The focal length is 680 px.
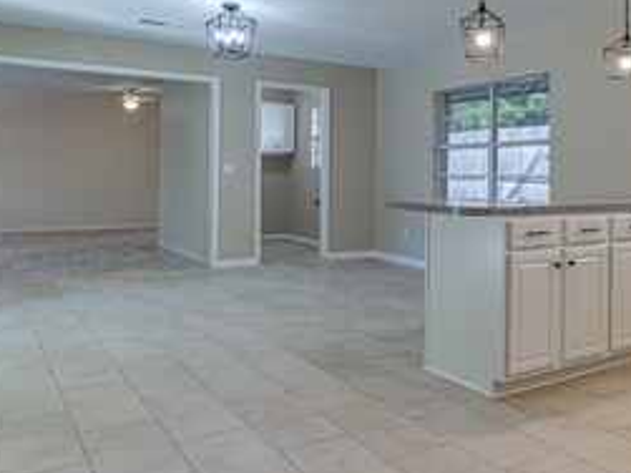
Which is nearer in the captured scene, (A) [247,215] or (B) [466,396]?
(B) [466,396]

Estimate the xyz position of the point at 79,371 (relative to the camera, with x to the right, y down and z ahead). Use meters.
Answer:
(-1.21, 0.69, 3.97)

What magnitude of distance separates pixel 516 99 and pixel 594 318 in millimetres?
3581

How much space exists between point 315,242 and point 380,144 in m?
1.93

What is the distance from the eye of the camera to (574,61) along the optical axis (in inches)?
219

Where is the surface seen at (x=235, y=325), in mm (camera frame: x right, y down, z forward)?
(-504, 585, 4890)

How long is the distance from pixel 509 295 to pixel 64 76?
8160 millimetres

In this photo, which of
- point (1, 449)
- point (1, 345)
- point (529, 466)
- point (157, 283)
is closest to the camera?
point (529, 466)

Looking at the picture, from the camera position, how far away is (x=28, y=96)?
38.6 ft

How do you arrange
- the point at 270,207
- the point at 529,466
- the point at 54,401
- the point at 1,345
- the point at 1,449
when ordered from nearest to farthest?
the point at 529,466 < the point at 1,449 < the point at 54,401 < the point at 1,345 < the point at 270,207

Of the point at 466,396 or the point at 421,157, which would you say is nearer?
the point at 466,396

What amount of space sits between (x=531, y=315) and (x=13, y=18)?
543cm

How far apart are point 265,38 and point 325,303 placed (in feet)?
9.58

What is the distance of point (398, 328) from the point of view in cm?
474

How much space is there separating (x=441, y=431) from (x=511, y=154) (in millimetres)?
4335

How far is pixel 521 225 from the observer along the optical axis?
316 cm

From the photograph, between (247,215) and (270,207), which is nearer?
(247,215)

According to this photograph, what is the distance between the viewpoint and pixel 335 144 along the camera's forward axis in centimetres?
839

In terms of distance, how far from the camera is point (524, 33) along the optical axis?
6.06m

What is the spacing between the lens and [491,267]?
3.23m

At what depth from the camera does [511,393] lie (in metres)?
3.29

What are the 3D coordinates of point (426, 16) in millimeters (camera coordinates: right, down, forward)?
(963, -1893, 5587)

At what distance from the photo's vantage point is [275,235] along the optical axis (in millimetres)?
10733
